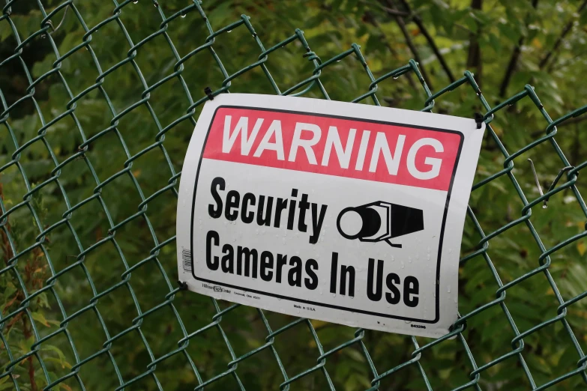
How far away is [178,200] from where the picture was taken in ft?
4.92

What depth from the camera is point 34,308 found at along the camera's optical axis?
199 cm

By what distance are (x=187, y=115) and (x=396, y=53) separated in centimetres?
214

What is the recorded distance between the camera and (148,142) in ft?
9.39

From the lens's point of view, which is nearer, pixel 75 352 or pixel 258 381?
pixel 75 352

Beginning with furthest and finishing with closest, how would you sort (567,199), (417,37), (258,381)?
(417,37), (258,381), (567,199)

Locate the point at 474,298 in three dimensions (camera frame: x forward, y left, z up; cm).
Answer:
(222, -68, -39)

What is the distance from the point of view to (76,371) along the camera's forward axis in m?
1.78

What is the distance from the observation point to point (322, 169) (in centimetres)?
137

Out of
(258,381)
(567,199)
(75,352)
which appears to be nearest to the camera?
(75,352)

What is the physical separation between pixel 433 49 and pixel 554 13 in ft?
2.21

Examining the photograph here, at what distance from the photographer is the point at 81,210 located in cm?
273

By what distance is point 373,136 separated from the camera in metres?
1.35

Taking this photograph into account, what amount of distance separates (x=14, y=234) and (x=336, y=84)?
55.6 inches

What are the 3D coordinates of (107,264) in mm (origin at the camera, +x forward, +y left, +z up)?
(2734, 864, -319)

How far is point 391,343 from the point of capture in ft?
11.7

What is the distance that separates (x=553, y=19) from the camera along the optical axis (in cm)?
327

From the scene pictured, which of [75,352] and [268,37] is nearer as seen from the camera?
[75,352]

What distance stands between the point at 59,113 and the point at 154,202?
0.88 m

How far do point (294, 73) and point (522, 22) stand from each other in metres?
1.15

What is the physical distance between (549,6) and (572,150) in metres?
1.15

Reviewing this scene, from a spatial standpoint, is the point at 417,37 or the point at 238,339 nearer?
the point at 238,339

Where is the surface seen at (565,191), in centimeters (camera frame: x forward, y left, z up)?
(324, -150, 2)
